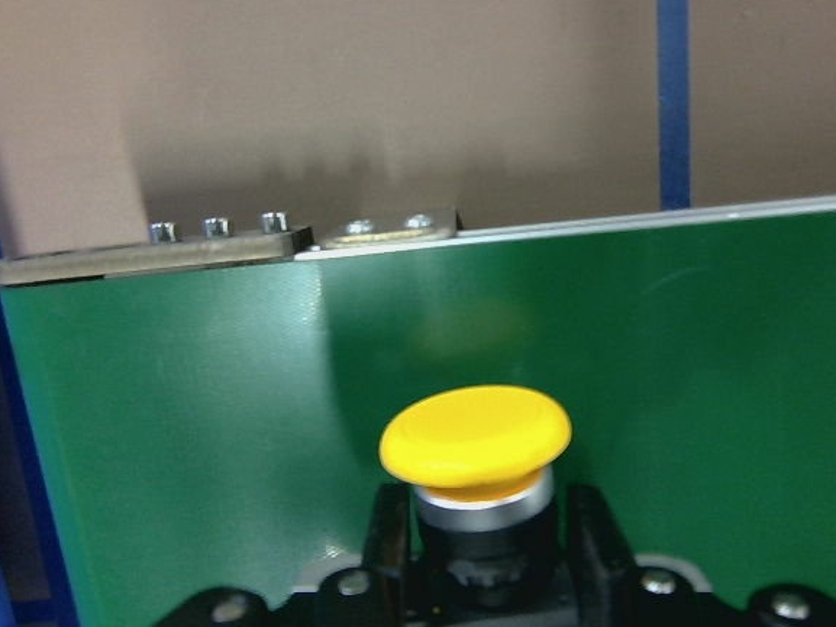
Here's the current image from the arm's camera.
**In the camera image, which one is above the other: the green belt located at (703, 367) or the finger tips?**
the green belt located at (703, 367)

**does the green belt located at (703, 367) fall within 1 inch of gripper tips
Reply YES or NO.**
NO

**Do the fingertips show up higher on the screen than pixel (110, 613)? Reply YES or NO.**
YES

